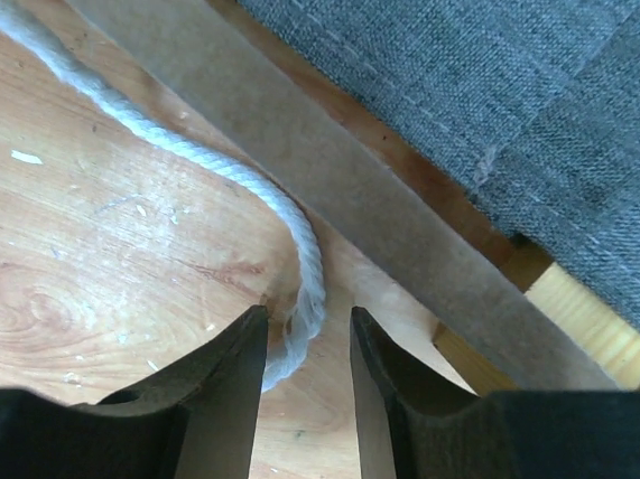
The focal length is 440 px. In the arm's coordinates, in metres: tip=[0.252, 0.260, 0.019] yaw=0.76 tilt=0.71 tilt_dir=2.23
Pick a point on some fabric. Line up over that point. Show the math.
Fabric: pixel (547, 102)
Where the gripper would land: (307, 318)
Error right in the image ≈ 0.038 m
Error up in the image ≈ 0.058 m
Image right, in the arm's axes = (cos(yaw), sin(yaw)) = (cos(0.76), sin(0.76)) = (0.725, 0.689)
Image up, in the arm's axes = (-sin(yaw), cos(yaw)) = (-0.689, 0.725)
Move = error right · image right + error up · image up = 0.038 · (0.725, 0.689) + 0.058 · (-0.689, 0.725) = (-0.012, 0.068) m
New position = tip + move = (0.252, 0.260) + (-0.012, 0.068) = (0.240, 0.328) m
Length of the move = √((-0.012)² + 0.068²) = 0.069 m
Already lined up (within 0.02 m)? 0.069 ≥ 0.02, so no
